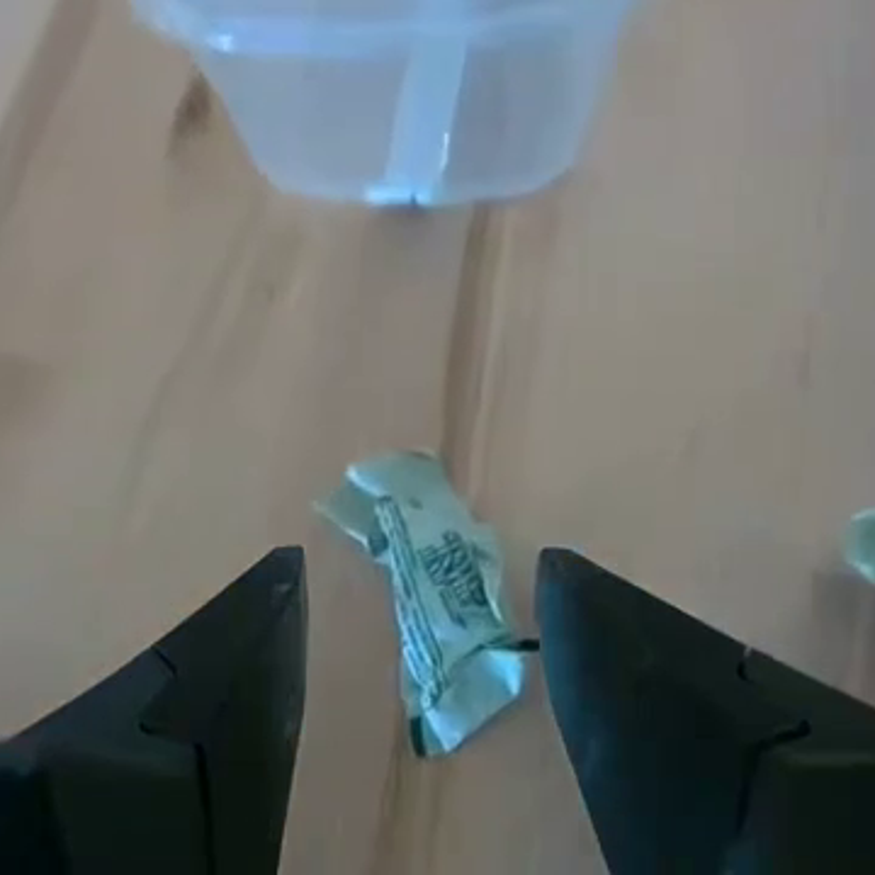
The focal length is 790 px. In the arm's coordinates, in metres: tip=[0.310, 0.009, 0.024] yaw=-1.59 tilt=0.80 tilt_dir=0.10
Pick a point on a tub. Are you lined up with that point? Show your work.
Tub: pixel (390, 93)
Where the gripper would land if lowered straight down: (430, 613)
Offset right in the picture ≈ -0.001 m
Offset up in the picture ≈ 0.073 m
Picture right, in the arm's axes = (cos(yaw), sin(yaw)) = (cos(-1.59), sin(-1.59)) = (-0.019, -1.000)
Picture up, in the arm's axes = (-sin(yaw), cos(yaw)) = (1.000, -0.019)
Move = offset right × picture right + offset up × picture up = -0.001 × (-0.019, -1.000) + 0.073 × (1.000, -0.019) = (0.073, 0.000) m
New position = tip + move = (0.310, 0.009) + (0.073, 0.000) = (0.383, 0.009) m
Length of the move = √(0.073² + 0.000²) = 0.073 m
Lined up (within 0.02 m)? 0.073 ≥ 0.02, so no
